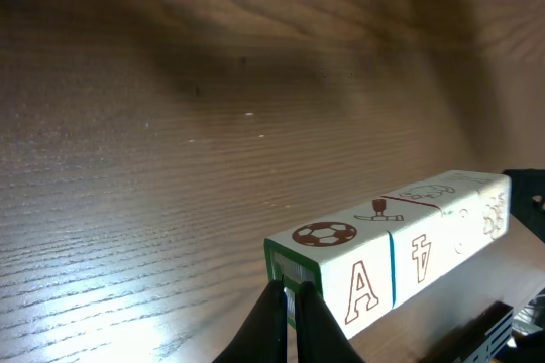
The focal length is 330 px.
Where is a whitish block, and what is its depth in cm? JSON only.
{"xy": [377, 248], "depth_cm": 10.2}
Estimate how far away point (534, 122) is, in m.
0.53
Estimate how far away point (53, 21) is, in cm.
15.6
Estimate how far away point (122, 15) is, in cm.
17.2
